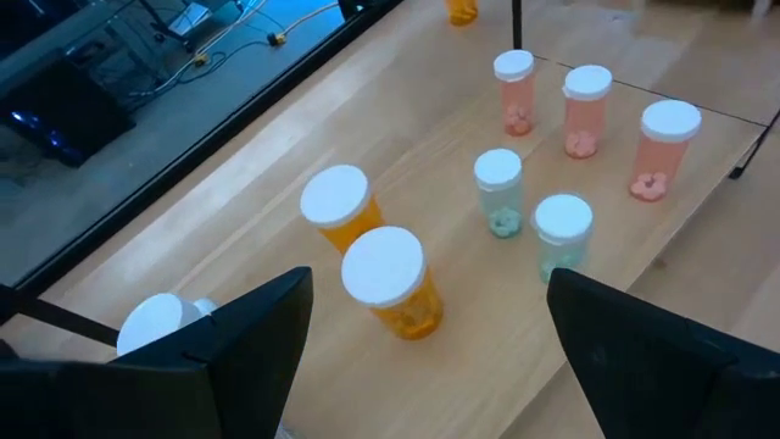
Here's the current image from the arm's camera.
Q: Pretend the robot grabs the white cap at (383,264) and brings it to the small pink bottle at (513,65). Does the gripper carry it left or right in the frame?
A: Right.
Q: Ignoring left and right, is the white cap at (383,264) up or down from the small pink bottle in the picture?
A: Down.
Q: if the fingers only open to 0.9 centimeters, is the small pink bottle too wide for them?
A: Yep.
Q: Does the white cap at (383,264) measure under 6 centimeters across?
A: Yep.
